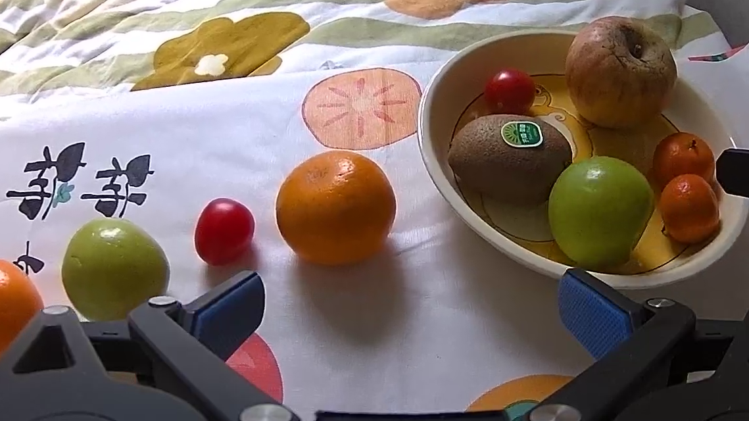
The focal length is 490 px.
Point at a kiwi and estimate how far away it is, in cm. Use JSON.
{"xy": [508, 157], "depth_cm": 23.9}
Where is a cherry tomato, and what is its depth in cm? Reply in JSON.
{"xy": [223, 231], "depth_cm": 23.4}
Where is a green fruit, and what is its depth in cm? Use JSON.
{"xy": [114, 269], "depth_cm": 19.1}
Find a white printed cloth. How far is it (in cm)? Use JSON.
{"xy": [156, 137], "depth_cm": 30.6}
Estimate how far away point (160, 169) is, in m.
0.287
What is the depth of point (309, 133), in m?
0.308
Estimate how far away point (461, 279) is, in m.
0.238
